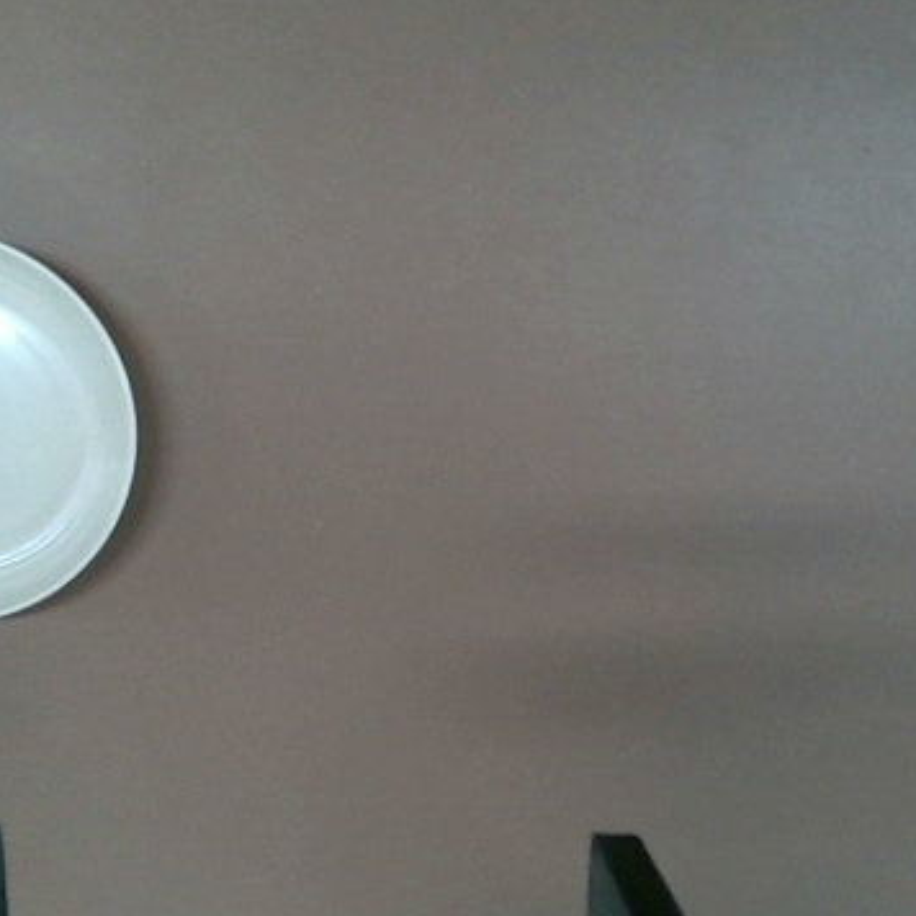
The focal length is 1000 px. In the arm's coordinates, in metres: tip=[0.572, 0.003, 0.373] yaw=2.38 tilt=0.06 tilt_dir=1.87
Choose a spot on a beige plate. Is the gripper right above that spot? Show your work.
Beige plate: at (68, 541)
Spot straight below the gripper: (310, 505)
Error right in the image ≈ -0.125 m
Error up in the image ≈ -0.014 m
Image right, in the arm's axes = (cos(yaw), sin(yaw)) = (cos(2.38), sin(2.38)) = (-0.724, 0.690)
Image up, in the arm's axes = (-sin(yaw), cos(yaw)) = (-0.690, -0.724)
Move = error right · image right + error up · image up = -0.125 · (-0.724, 0.690) + (-0.014) · (-0.690, -0.724) = (0.100, -0.076) m
Goal = tip + move = (0.572, 0.003) + (0.100, -0.076) = (0.672, -0.073) m
Distance to move = √(0.100² + (-0.076)²) = 0.126 m
Lined up (within 0.02 m)? 0.126 ≥ 0.02, so no
